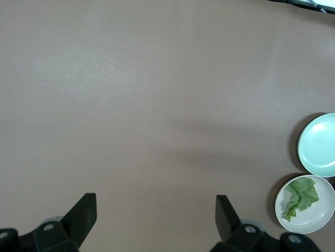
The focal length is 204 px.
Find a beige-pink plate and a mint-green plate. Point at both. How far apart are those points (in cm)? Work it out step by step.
Beige-pink plate: at (314, 220), depth: about 65.2 cm
Mint-green plate: at (319, 147), depth: about 62.2 cm
Difference in the image plane: about 24.1 cm
Depth difference = 65.2 - 62.2 = 3.0 cm
Total distance = sqrt(difference in the image plane^2 + depth difference^2) = sqrt(24.1^2 + 3.0^2) = 24.3 cm
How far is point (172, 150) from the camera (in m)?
0.609
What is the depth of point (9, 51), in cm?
54.6
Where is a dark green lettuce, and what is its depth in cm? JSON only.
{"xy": [300, 195], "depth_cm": 63.9}
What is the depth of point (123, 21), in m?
0.552
